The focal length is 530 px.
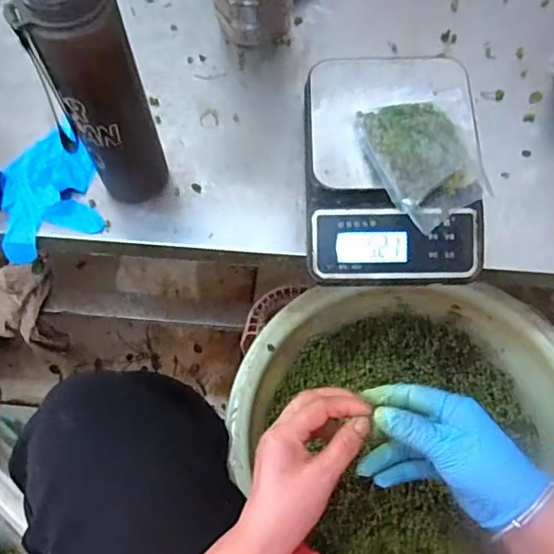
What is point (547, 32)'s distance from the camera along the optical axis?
0.608m

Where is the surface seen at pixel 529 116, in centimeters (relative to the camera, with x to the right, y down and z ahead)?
(25.4, -15.8, 55.8)

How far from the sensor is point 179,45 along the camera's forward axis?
613 millimetres

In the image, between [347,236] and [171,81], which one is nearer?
[347,236]

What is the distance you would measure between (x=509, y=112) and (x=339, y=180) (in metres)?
0.222

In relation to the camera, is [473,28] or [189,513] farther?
[473,28]

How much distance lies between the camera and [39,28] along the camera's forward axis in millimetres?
371

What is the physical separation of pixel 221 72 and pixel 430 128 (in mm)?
258

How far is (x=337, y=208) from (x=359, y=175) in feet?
0.107

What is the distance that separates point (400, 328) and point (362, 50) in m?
0.306

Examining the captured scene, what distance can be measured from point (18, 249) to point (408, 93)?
38.7cm

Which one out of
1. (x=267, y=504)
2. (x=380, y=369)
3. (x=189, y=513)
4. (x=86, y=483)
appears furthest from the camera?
(x=380, y=369)

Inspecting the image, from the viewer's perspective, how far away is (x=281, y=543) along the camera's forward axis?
1.116ft

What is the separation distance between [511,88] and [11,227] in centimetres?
51.7

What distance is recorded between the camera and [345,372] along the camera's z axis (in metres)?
0.596

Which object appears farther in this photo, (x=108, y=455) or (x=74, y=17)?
(x=108, y=455)

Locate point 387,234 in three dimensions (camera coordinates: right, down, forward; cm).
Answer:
(9.6, -3.5, 47.0)

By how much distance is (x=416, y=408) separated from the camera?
0.399 m

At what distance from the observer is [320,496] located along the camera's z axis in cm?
35.9

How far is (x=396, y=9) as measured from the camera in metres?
0.631

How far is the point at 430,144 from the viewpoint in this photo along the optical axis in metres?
0.433

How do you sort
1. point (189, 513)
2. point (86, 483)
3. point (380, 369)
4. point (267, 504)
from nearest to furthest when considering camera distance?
point (267, 504) < point (86, 483) < point (189, 513) < point (380, 369)

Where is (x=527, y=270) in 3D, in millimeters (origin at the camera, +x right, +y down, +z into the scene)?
(224, -4, 477)
